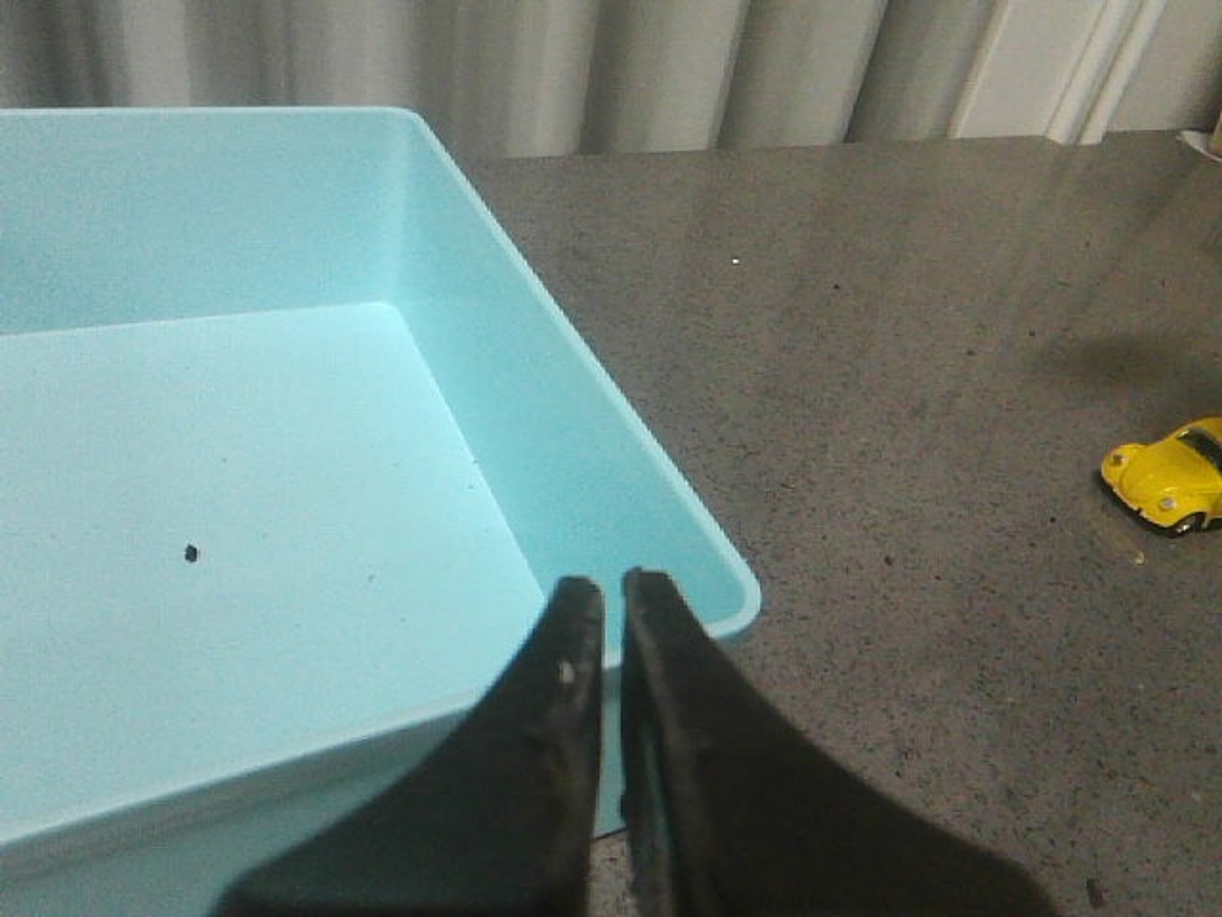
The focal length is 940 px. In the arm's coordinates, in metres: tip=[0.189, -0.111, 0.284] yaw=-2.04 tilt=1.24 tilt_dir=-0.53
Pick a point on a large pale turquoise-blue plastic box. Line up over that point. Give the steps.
Large pale turquoise-blue plastic box: pixel (316, 444)
Spot straight below the gripper: below the picture
Error right in the picture ≈ -0.084 m
Error up in the picture ≈ 0.220 m
Picture right, in the arm's axes = (cos(yaw), sin(yaw)) = (cos(-2.04), sin(-2.04)) = (-0.452, -0.892)
Picture up, in the arm's axes = (-sin(yaw), cos(yaw)) = (0.892, -0.452)
Move = error right × picture right + error up × picture up = -0.084 × (-0.452, -0.892) + 0.220 × (0.892, -0.452) = (0.234, -0.025) m
Target = tip + move = (0.189, -0.111) + (0.234, -0.025) = (0.423, -0.136) m
Length of the move = √(0.234² + (-0.025)²) = 0.235 m
Already lined up (within 0.02 m)? 0.235 ≥ 0.02, so no
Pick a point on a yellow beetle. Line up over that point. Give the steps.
Yellow beetle: pixel (1169, 478)
Spot straight below the gripper: below the picture
Error right in the picture ≈ 0.302 m
Error up in the picture ≈ 0.260 m
Picture right, in the arm's axes = (cos(yaw), sin(yaw)) = (cos(-2.04), sin(-2.04)) = (-0.452, -0.892)
Picture up, in the arm's axes = (-sin(yaw), cos(yaw)) = (0.892, -0.452)
Move = error right × picture right + error up × picture up = 0.302 × (-0.452, -0.892) + 0.260 × (0.892, -0.452) = (0.095, -0.387) m
Target = tip + move = (0.189, -0.111) + (0.095, -0.387) = (0.284, -0.498) m
Length of the move = √(0.095² + (-0.387)²) = 0.398 m
Already lined up (within 0.02 m)? 0.398 ≥ 0.02, so no
